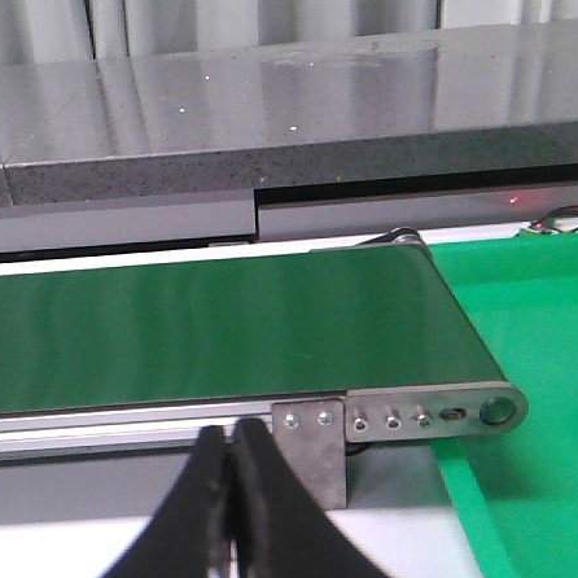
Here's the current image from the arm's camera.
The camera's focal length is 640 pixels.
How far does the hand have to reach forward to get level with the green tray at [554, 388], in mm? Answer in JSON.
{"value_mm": 246}
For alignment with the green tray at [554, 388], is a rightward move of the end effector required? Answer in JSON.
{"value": true}
